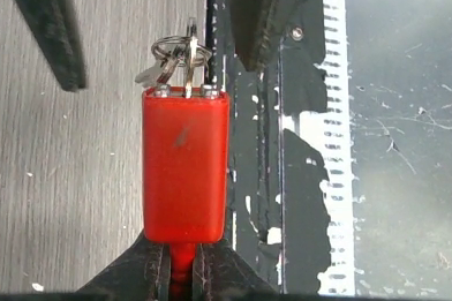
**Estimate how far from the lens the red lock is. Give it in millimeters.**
90 millimeters, roughly.

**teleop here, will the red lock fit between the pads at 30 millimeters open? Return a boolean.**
true

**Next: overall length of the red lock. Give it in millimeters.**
It's about 30 millimeters long.

